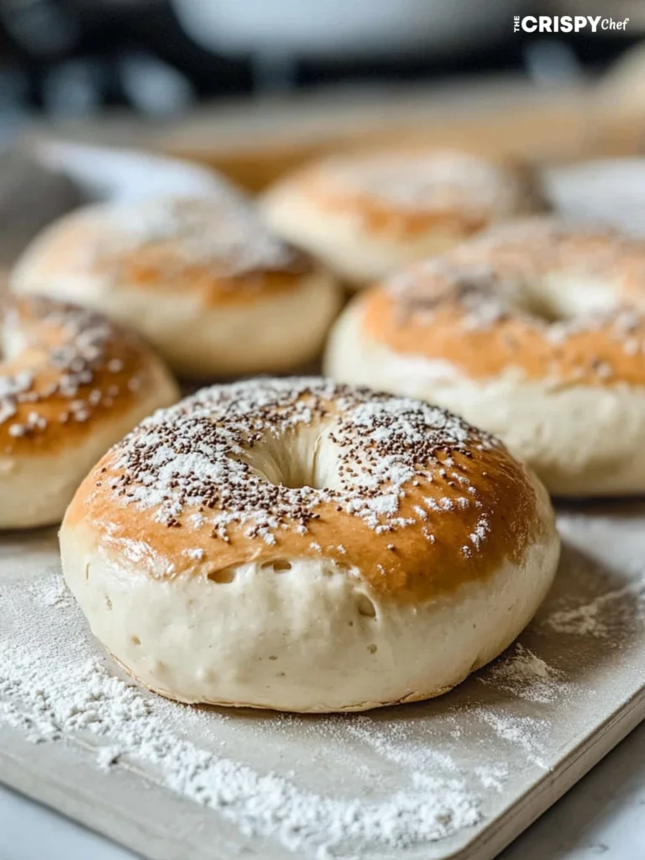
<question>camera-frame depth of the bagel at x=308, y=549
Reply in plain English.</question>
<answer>Measured from the camera, the bagel at x=308, y=549 is 332 millimetres away.</answer>
